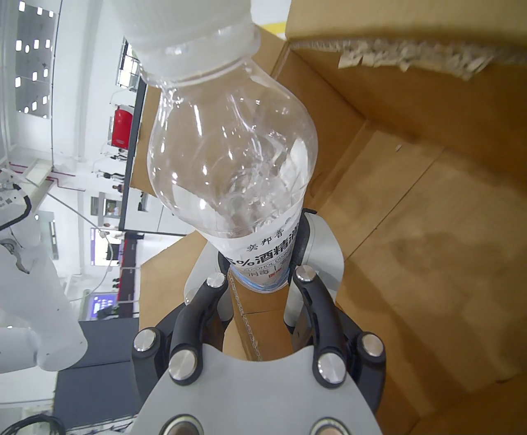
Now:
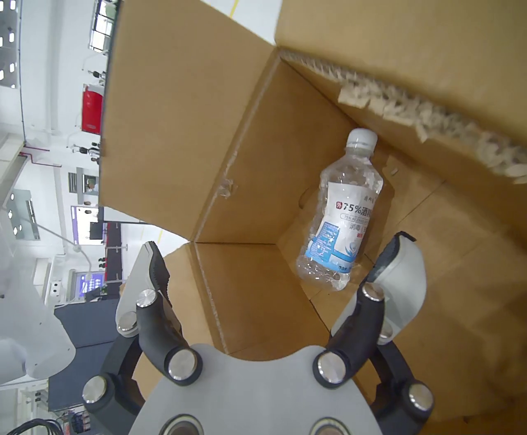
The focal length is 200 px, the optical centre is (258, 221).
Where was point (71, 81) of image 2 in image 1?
[99, 113]
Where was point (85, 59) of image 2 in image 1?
[113, 94]
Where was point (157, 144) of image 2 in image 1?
hidden
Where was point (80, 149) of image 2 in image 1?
[104, 174]
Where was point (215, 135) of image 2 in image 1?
hidden
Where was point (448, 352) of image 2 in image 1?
[471, 313]
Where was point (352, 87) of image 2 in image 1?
[348, 53]
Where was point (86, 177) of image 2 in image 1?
[108, 201]
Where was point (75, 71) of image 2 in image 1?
[103, 104]
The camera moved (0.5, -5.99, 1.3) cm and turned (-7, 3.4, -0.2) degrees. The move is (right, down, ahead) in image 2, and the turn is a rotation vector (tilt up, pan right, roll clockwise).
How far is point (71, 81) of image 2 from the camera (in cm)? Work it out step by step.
Match in image 1: (99, 113)
Lens distortion: too large to triangulate
Depth: about 380.1 cm
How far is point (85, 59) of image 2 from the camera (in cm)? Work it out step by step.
Match in image 1: (113, 94)
Lens distortion: too large to triangulate
Depth: about 372.0 cm
